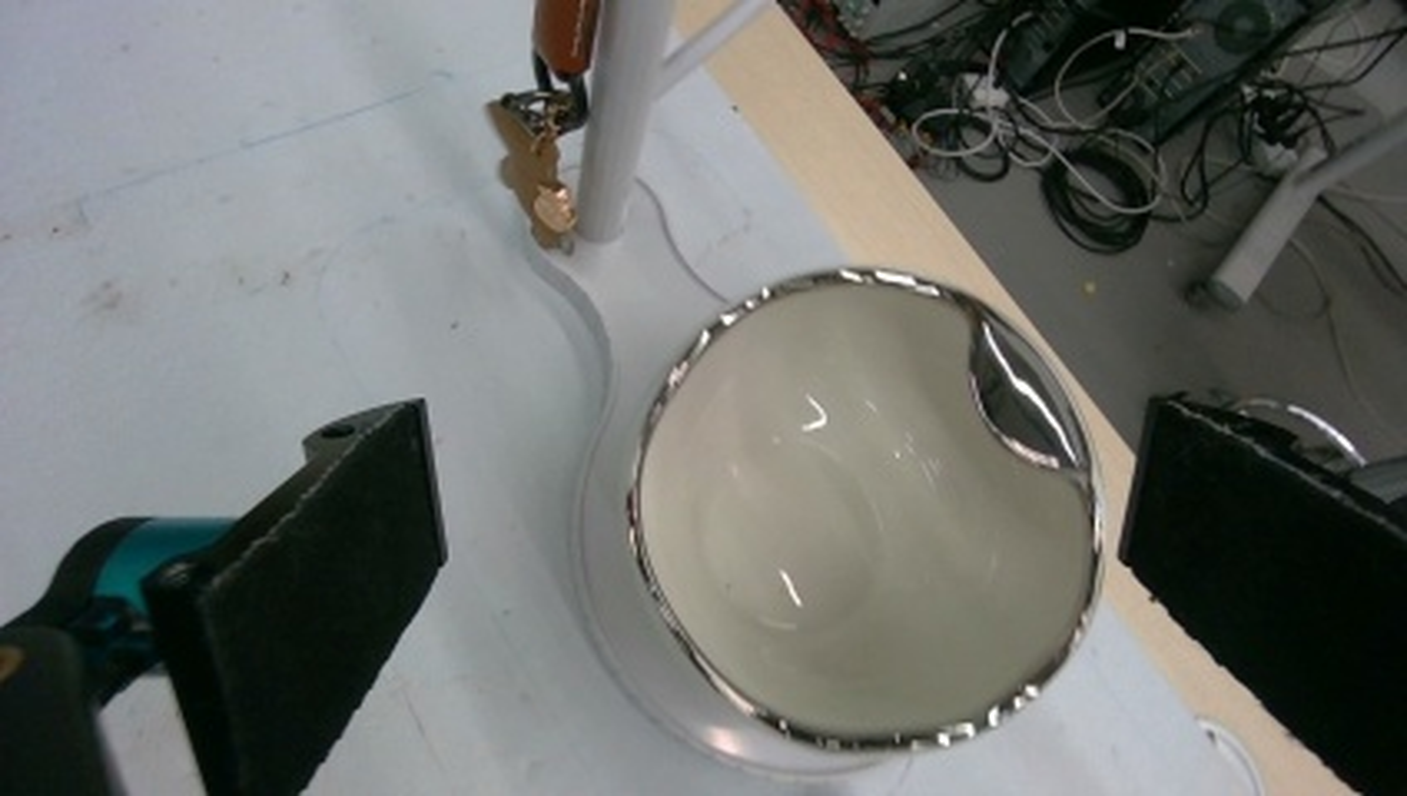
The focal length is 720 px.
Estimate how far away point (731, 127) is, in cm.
34.1
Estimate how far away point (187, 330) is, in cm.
25.0
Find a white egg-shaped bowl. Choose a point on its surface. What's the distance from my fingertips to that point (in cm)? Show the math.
Where the fingertips would meet: pixel (760, 439), depth: about 11.2 cm
White egg-shaped bowl: pixel (861, 512), depth: about 26.4 cm
Ahead = object depth - fingertip depth = 26.4 - 11.2 = 15.2 cm
Right of the fingertips: about 4.9 cm
Down from the fingertips: about 3.6 cm
Total distance = sqrt(ahead^2 + right^2 + down^2) = sqrt(15.2^2 + 4.9^2 + 3.6^2) = 16.4 cm
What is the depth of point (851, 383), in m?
0.239
